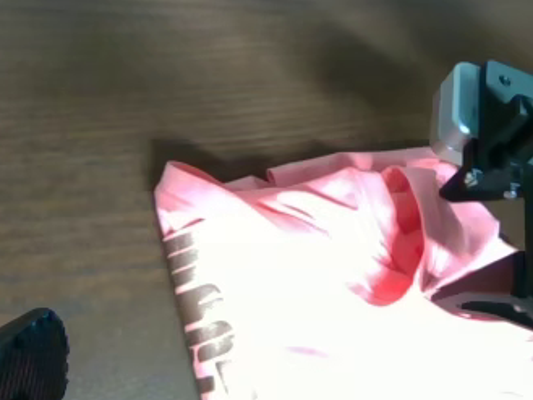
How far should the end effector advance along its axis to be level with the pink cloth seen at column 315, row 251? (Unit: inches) 7.9 inches
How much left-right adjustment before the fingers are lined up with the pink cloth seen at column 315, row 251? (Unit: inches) right: 0.2 inches
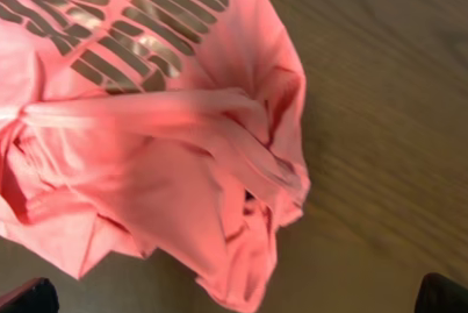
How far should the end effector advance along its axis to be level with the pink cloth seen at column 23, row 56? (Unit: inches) 6.8 inches
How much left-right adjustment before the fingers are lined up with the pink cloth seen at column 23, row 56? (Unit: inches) left: 5.1 inches
